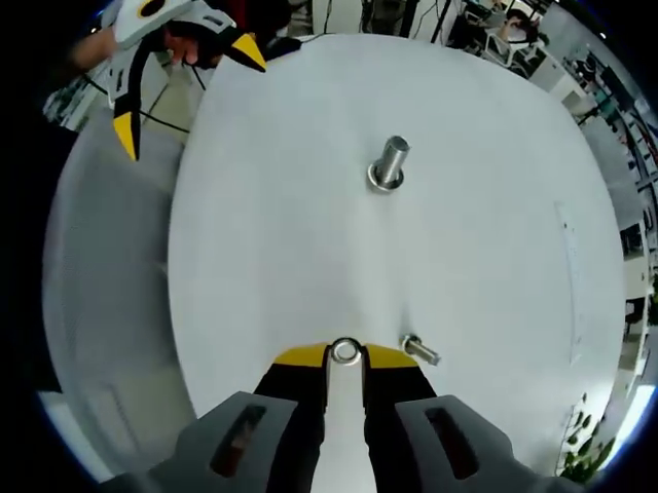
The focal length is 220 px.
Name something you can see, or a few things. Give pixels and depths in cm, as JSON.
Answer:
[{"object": "small washer", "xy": [346, 352], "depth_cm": 12.2}, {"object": "small bolt", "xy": [421, 350], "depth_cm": 15.0}, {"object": "large bolt", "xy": [390, 158], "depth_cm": 16.1}]

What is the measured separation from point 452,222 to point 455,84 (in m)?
0.287

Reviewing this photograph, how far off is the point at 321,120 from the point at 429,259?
0.659ft

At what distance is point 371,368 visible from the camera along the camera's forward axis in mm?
83

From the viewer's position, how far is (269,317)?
18.8 cm

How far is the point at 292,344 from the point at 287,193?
14.6 centimetres

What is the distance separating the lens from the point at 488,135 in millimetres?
237

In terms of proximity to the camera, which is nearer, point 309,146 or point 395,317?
point 395,317

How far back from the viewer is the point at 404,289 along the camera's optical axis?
19.5 cm

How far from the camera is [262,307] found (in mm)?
190

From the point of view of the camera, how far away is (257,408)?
52mm

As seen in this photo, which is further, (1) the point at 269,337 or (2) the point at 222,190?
(2) the point at 222,190

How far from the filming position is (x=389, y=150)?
0.506ft

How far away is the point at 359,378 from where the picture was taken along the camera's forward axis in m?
0.179

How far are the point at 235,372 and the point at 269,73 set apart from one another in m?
0.417

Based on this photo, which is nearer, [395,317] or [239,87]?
[395,317]

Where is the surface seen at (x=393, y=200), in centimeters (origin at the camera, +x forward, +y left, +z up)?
(21.1, -5.7, 5.1)

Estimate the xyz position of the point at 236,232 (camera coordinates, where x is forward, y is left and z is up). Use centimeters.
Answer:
(20.3, 10.0, 1.9)
